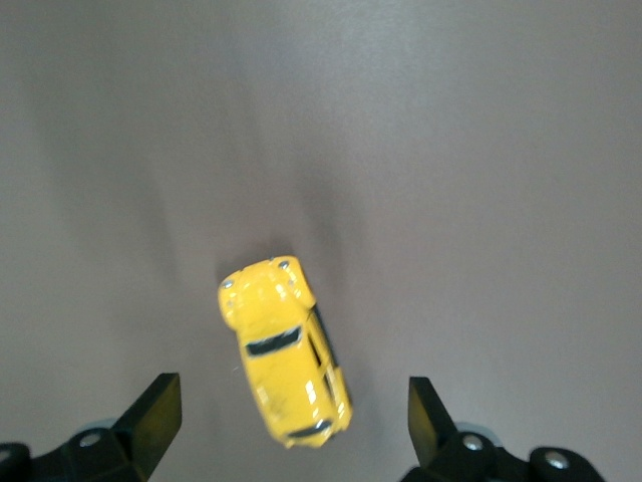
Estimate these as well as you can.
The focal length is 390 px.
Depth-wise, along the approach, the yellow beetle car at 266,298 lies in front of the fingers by 3.0 centimetres.
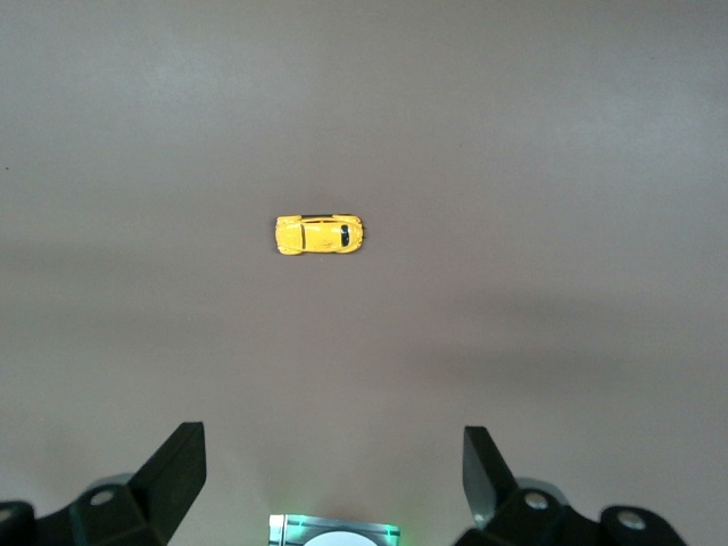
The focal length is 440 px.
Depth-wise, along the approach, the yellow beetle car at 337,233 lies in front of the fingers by 36.6 centimetres.
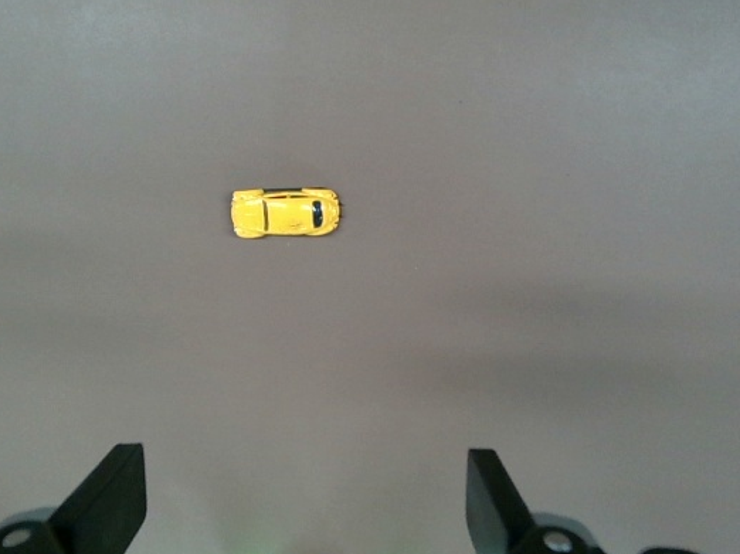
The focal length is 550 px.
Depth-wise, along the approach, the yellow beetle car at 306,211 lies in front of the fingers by 36.7 centimetres.
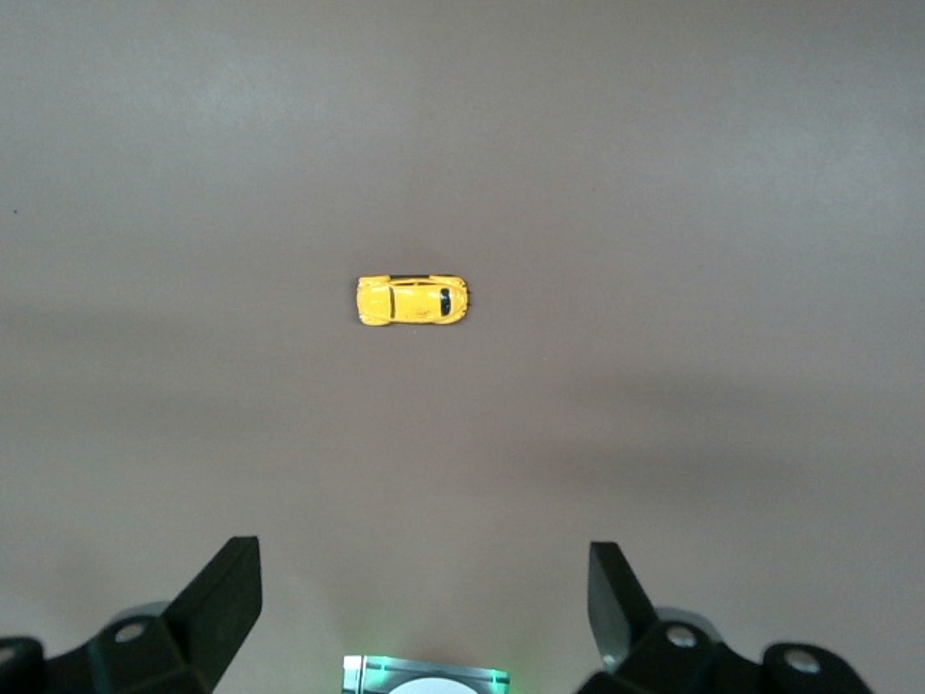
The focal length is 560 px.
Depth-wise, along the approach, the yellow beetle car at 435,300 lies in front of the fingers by 36.5 centimetres.
